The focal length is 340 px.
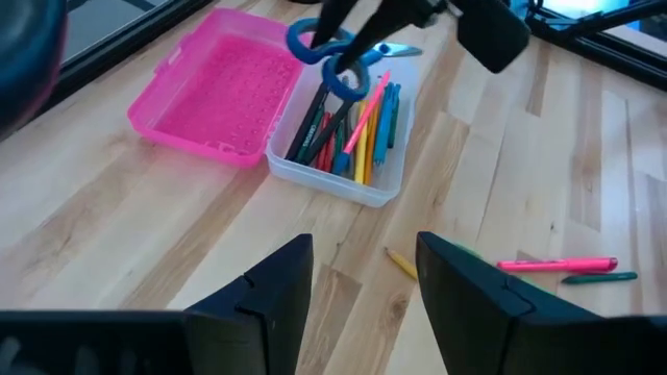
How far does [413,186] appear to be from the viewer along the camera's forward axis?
1.210ft

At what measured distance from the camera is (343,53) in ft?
0.787

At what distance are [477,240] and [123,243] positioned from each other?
13.08 inches

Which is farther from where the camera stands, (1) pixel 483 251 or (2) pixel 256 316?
(1) pixel 483 251

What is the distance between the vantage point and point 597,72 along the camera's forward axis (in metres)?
0.566

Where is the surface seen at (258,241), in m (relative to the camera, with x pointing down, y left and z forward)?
(0.045, 0.069, 0.306)

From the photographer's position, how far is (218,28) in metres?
0.428

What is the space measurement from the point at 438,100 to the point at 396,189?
0.195 metres

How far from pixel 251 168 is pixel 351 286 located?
0.505 ft

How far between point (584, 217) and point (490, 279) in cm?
40.7

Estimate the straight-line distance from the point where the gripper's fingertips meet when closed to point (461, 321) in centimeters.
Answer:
3.9

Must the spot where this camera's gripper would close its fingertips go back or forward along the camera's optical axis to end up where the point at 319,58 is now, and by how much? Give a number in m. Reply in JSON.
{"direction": "forward", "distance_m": 0.131}

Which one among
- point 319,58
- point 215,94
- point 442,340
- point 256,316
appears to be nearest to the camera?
point 256,316

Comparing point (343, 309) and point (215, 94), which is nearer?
point (343, 309)

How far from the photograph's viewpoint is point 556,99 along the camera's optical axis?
0.503 m

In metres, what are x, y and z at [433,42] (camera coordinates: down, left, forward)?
(-0.233, -0.152, 0.526)

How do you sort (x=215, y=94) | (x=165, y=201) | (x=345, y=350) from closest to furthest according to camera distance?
(x=345, y=350) < (x=165, y=201) < (x=215, y=94)

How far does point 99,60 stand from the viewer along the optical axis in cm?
36.9

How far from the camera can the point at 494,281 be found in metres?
0.071

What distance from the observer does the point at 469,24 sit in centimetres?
18.8

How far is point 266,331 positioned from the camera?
0.195ft

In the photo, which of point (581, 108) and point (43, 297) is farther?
point (581, 108)

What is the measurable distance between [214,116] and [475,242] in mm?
306

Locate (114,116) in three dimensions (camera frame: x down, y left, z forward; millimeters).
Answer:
(-78, 231, 349)

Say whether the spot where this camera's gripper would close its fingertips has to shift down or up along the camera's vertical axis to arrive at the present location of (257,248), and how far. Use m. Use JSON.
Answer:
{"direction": "down", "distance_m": 0.032}

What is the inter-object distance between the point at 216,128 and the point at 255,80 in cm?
9.0

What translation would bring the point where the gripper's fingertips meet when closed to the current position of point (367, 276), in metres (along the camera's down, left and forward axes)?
(0.058, -0.018, 0.197)
